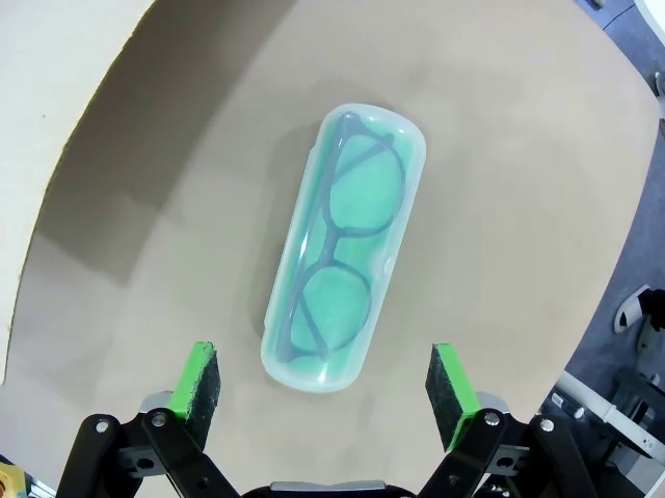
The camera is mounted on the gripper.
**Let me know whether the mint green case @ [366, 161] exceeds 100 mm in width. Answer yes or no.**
no

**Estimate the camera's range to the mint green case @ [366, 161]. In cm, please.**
I'd say 19.5 cm.

